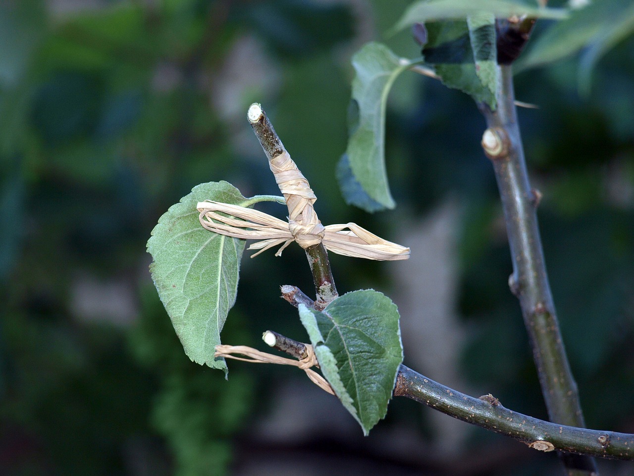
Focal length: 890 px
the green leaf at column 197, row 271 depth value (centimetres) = 32
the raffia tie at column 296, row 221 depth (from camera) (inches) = 12
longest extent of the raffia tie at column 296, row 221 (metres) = 0.07
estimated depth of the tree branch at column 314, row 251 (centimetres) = 31
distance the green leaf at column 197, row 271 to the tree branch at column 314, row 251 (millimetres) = 43
